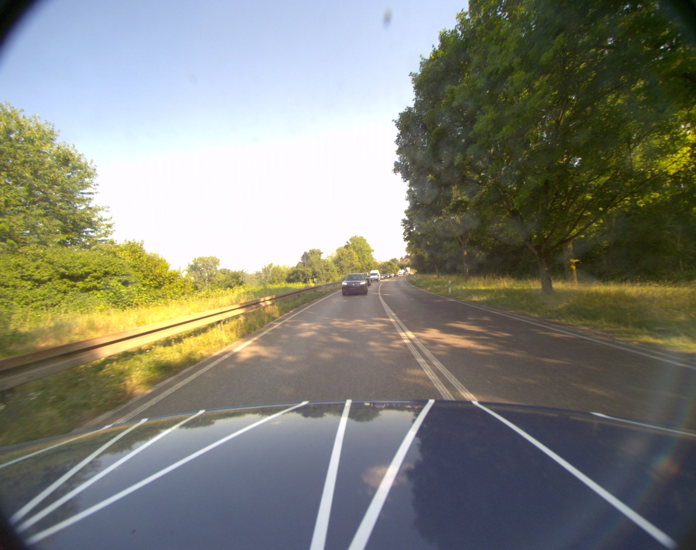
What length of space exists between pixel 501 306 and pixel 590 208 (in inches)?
255

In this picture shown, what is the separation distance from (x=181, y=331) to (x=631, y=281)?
30.1m

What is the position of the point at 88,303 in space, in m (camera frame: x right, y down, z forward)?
(-10.87, 1.08, 10.20)

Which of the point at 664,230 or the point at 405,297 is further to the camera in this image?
the point at 664,230

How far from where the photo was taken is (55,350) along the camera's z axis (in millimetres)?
4350

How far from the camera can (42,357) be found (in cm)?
415

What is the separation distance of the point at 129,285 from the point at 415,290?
20.0 m

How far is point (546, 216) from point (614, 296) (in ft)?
13.6

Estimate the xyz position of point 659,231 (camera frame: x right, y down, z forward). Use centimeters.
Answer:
(2606, -384, 2053)

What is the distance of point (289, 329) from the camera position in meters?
7.73

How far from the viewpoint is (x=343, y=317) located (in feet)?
31.6

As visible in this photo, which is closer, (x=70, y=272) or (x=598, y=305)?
(x=598, y=305)

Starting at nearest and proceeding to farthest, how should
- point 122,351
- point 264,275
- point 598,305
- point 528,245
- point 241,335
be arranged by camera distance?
1. point 122,351
2. point 241,335
3. point 598,305
4. point 528,245
5. point 264,275

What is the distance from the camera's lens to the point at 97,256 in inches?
464

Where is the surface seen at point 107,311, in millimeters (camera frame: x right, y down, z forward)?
(-9386, 1301, 9498)

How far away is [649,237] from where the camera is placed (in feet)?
58.5

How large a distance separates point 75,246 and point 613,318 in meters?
23.6

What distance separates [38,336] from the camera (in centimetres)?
520

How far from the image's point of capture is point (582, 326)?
7.14 meters

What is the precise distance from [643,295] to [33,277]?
25093 mm

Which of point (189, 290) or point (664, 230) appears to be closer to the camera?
point (189, 290)

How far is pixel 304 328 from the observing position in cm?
785

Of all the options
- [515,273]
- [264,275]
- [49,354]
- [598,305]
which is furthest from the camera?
[264,275]
